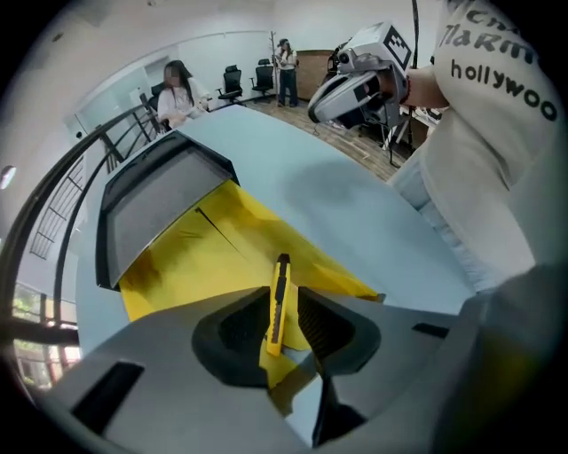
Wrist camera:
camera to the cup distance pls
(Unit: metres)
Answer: not visible
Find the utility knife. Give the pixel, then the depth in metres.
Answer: (277, 306), 0.112 meters
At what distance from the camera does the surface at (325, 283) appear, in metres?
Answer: 0.132 meters
